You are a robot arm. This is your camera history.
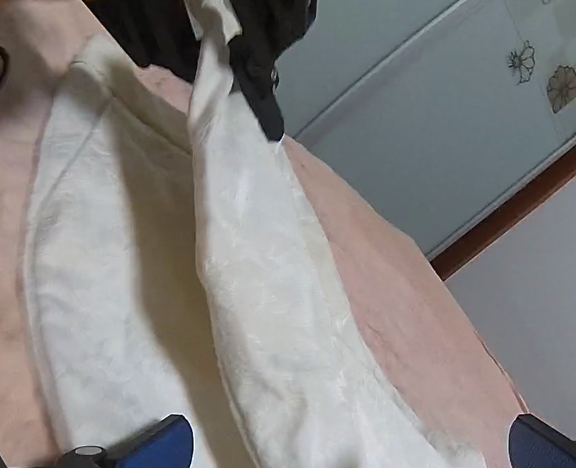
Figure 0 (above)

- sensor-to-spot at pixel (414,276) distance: 70.3 cm
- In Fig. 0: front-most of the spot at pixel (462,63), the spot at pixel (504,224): The spot at pixel (462,63)
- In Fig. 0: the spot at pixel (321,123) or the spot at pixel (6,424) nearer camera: The spot at pixel (6,424)
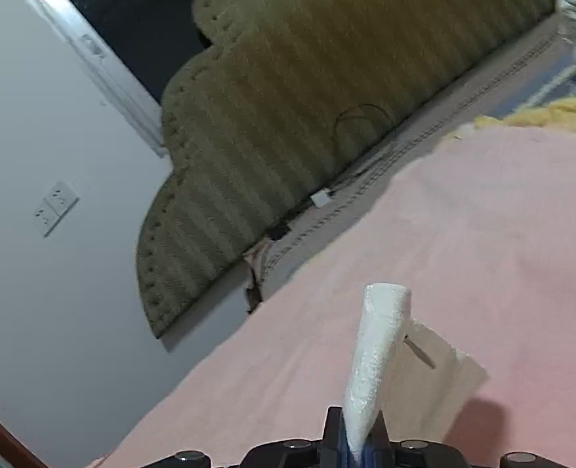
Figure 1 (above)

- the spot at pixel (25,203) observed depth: 157.0 cm
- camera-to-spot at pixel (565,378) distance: 22.2 cm
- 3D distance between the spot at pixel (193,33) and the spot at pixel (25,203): 82.2 cm
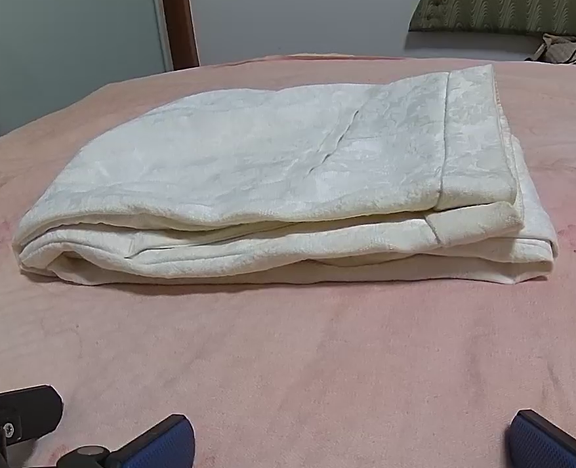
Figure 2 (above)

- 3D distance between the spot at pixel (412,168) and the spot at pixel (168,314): 13.3 cm
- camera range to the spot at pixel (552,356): 14.9 cm
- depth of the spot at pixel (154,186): 24.7 cm
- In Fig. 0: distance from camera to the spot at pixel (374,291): 50.0 cm
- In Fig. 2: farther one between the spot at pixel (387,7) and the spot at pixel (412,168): The spot at pixel (387,7)
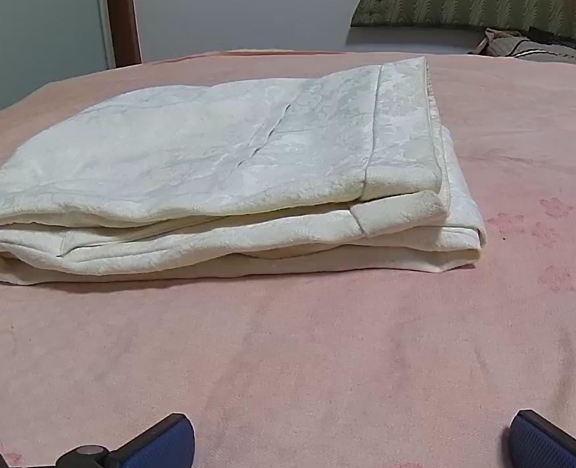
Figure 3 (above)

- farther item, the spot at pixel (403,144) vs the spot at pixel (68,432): The spot at pixel (403,144)
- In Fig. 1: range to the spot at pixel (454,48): 153.0 cm
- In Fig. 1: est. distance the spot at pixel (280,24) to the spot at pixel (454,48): 58.6 cm
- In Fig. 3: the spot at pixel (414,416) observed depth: 13.7 cm
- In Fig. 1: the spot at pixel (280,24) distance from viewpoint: 148.6 cm
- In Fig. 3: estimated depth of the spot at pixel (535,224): 22.7 cm
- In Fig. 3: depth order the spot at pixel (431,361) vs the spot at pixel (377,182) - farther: The spot at pixel (377,182)
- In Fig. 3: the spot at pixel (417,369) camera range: 15.3 cm
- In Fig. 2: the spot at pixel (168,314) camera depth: 20.6 cm
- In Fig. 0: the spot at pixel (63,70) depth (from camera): 29.7 cm
